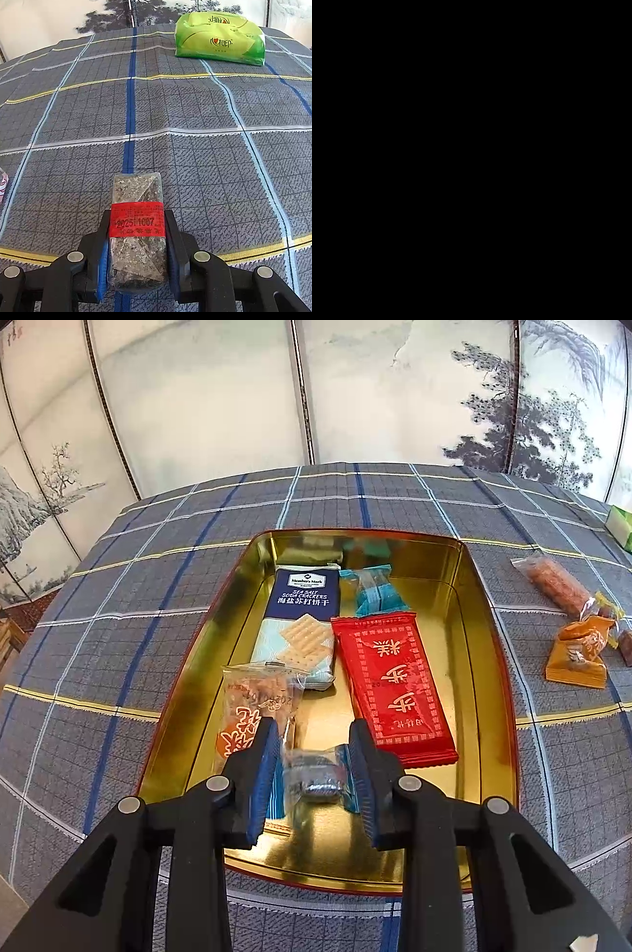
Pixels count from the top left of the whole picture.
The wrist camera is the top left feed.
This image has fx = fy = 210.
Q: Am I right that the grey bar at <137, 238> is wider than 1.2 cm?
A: Yes.
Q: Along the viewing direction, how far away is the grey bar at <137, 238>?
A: Roughly 9.4 cm.
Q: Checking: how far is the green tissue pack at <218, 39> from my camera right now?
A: Roughly 24.0 cm.
